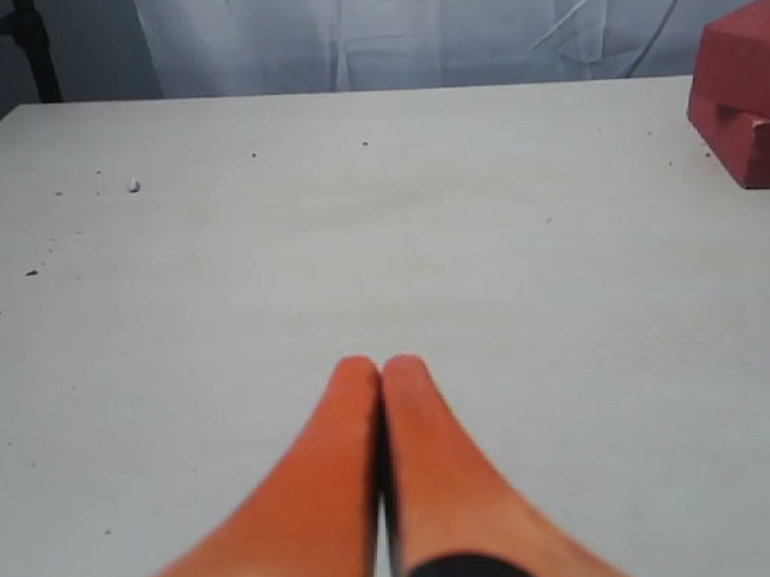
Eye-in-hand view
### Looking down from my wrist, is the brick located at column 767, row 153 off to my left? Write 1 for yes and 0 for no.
0

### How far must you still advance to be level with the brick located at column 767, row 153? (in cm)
36

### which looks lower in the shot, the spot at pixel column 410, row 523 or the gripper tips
the spot at pixel column 410, row 523

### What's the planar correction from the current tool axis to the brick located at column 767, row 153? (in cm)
right: 26, down: 5

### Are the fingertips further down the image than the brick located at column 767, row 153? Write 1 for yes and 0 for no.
1

